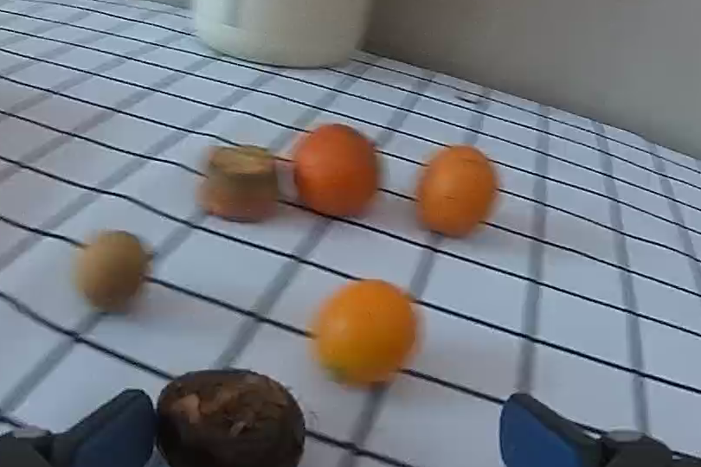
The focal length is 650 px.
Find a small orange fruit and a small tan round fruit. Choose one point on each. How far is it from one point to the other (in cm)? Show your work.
Small orange fruit: at (363, 327), depth ≈ 18.7 cm
Small tan round fruit: at (113, 260), depth ≈ 19.5 cm
Gap across the image ≈ 8.0 cm
Depth gap = 19.5 − 18.7 = 0.8 cm
Total distance = √(gap across the image² + depth gap²) = √(8.0² + 0.8²) = 8.0 cm
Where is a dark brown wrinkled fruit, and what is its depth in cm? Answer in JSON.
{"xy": [228, 432], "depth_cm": 13.0}
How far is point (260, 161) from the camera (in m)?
0.266
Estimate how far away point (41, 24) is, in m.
0.459
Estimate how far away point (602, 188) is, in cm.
37.5
